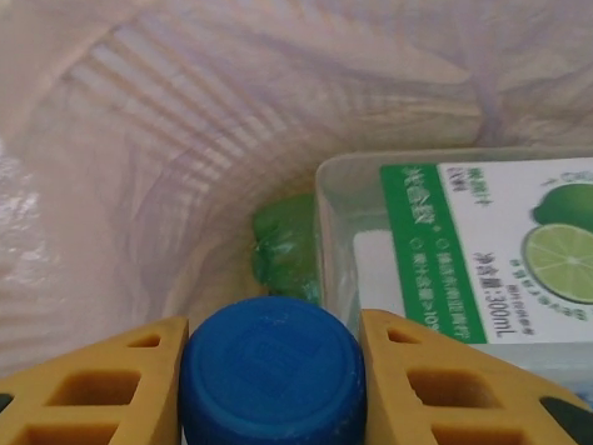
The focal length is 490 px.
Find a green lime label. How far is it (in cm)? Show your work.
Location: (539, 250)
Edge pixels: (512, 161), (519, 341)
Apparent size = sqrt((519 - 512)^2 + (341 - 161)^2) = 180 px
True size ≈ 5.0 cm
Depth = focal length * true size / apparent size = 490 * 5.0 / 180 = 13.6 cm
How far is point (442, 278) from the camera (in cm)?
13.8
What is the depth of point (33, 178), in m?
0.101
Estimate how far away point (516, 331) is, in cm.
13.2
